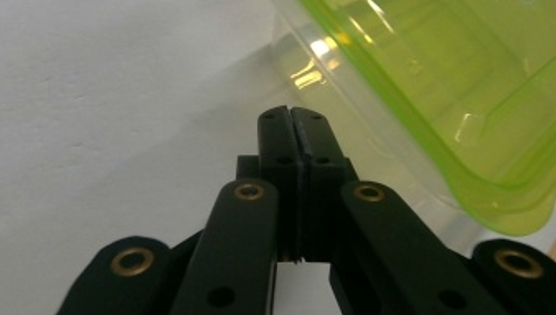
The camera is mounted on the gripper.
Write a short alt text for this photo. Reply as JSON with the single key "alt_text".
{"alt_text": "A closed black gripper over a pale surface, beside a clear plastic container with green translucent plastic on top"}
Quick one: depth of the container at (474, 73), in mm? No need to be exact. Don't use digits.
one hundred seventy-six millimetres
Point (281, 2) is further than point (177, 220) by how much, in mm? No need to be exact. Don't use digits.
forty millimetres
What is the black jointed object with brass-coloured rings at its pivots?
A robotic gripper
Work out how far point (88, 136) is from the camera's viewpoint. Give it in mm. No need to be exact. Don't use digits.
one hundred fifteen millimetres
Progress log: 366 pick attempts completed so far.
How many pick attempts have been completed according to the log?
366 pick attempts
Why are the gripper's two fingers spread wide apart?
They aren't spread apart; the two fingertips are closed together.
